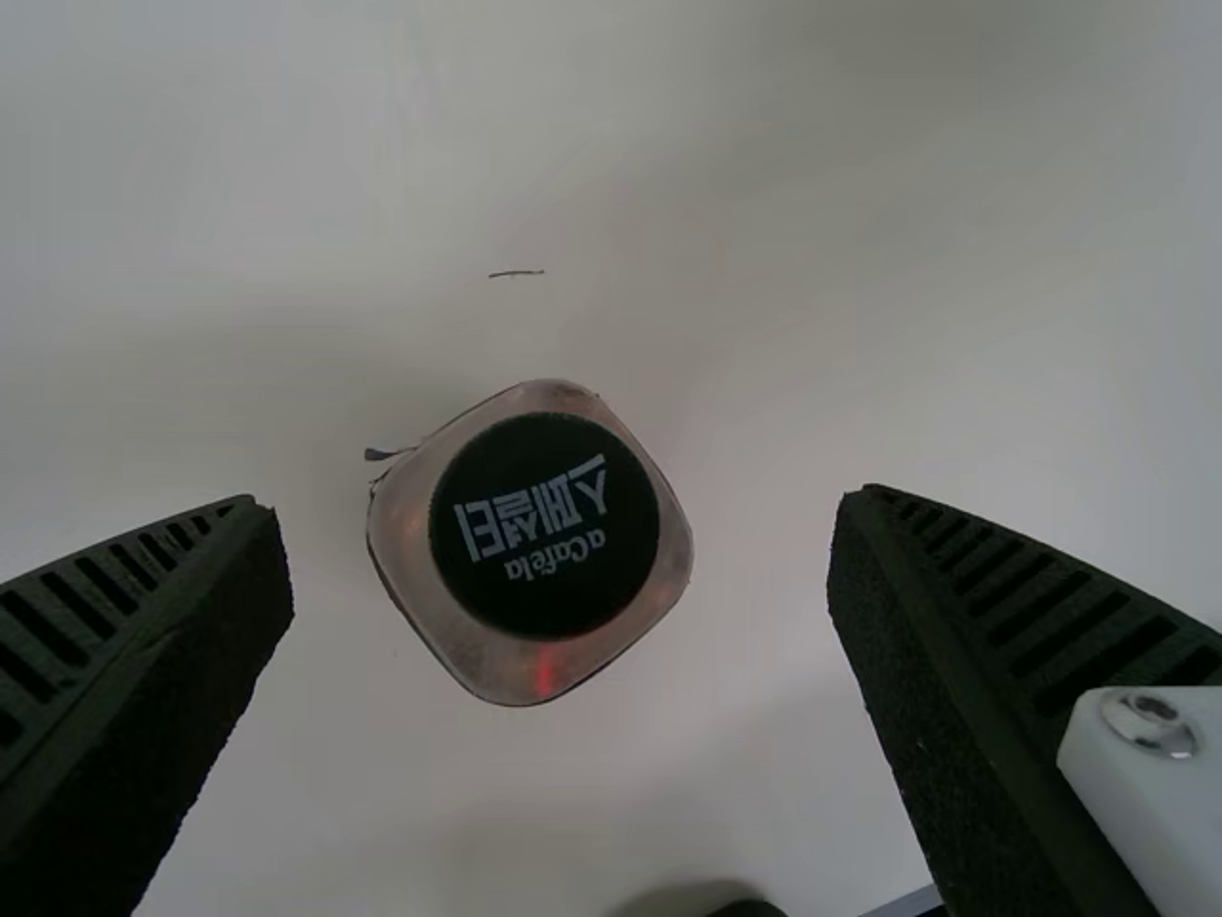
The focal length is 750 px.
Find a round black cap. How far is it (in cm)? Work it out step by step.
Pixel: (545, 505)
Edges: (465, 607), (626, 446)
Span in pixels = sqrt((626 - 465)^2 + (607 - 446)^2) = 228 px
True span ≈ 3.6 cm
Depth = focal length * true span / span in pixels = 750 * 3.6 / 228 = 11.8 cm
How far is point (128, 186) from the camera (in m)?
0.279
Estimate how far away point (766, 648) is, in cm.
28.7
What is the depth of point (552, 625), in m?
0.119
